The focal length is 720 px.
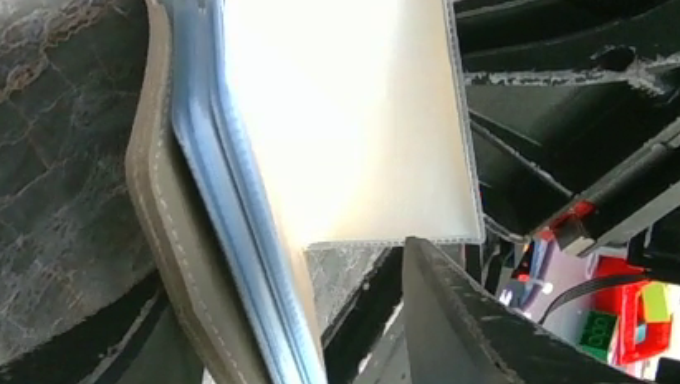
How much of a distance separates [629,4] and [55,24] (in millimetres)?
158

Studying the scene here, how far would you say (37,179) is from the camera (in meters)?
0.138

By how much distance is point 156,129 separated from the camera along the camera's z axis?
0.385 ft

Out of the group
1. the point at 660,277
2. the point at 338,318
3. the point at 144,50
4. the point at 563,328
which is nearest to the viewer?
the point at 144,50

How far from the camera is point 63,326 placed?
0.150m

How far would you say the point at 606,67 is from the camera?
0.184m

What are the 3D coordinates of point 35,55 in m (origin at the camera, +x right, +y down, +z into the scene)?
(-0.058, -0.026, 0.134)

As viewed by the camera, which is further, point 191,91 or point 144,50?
point 144,50

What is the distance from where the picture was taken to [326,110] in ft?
0.552

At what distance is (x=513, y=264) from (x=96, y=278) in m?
0.312

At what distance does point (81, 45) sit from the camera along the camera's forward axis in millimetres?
143

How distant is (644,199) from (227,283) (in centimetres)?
13.8

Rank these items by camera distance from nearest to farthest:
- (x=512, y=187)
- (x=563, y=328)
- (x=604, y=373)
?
(x=604, y=373), (x=512, y=187), (x=563, y=328)

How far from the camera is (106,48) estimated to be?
0.489 ft

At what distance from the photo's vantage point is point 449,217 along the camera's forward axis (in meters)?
0.181

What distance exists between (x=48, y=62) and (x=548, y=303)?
1.643 feet

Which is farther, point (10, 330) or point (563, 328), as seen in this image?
point (563, 328)

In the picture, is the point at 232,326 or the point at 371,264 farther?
the point at 371,264

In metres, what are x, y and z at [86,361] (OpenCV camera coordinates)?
(-0.030, 0.020, 0.084)

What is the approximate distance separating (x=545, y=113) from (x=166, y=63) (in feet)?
0.401

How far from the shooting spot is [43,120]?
0.450ft

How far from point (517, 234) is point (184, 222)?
0.132 metres

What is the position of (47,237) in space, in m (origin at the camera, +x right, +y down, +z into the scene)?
(-0.059, 0.009, 0.142)
